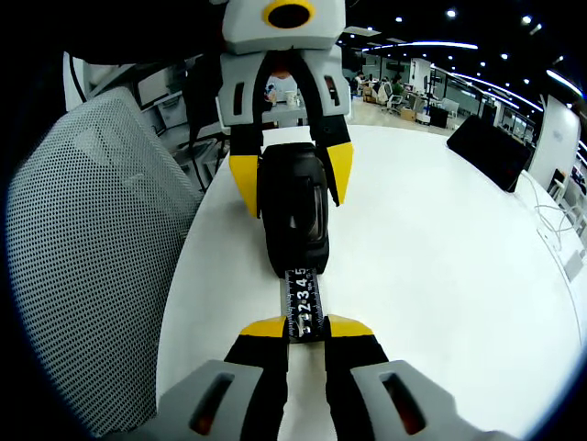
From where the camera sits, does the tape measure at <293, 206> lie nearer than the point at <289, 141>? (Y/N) Y
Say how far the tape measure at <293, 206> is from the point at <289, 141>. roughly 30.2cm
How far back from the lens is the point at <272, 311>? roughly 13.0cm
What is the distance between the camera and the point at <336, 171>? roughly 14.1cm
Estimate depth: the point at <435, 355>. roughly 9.2cm
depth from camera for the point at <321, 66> roughly 10.7cm
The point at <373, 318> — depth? roughly 12.2cm
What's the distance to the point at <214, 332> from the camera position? roughly 11.7cm
